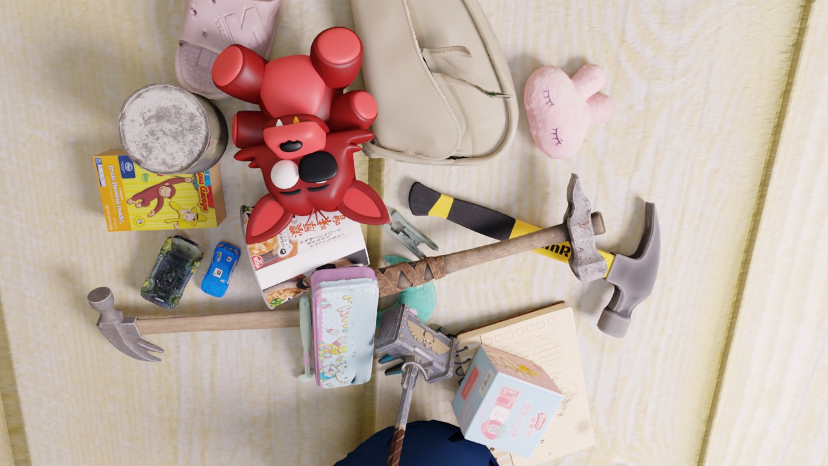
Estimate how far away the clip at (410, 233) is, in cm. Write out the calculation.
Endpoints: (390, 209), (437, 250)
Real span ≈ 7.7 cm
Span in pixels = sqrt((437 - 390)^2 + (250 - 209)^2) = 62 px
Focal length ≈ 590 px
Depth = focal length * real span / span in pixels = 590 * 7.7 / 62 = 73.3 cm
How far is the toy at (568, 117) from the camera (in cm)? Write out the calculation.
Endpoints: (556, 66), (556, 159)
Real span ≈ 10.5 cm
Span in pixels = 159 - 66 = 93 px
Depth = focal length * real span / span in pixels = 590 * 10.5 / 93 = 66.6 cm
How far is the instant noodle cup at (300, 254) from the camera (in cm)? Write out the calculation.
Endpoints: (254, 276), (361, 227)
Real span ≈ 13.6 cm
Span in pixels = sqrt((361 - 254)^2 + (276 - 227)^2) = 118 px
Depth = focal length * real span / span in pixels = 590 * 13.6 / 118 = 68.0 cm
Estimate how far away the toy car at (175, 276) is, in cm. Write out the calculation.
Endpoints: (188, 239), (155, 304)
Real span ≈ 9.0 cm
Span in pixels = sqrt((188 - 155)^2 + (304 - 239)^2) = 73 px
Depth = focal length * real span / span in pixels = 590 * 9.0 / 73 = 72.7 cm
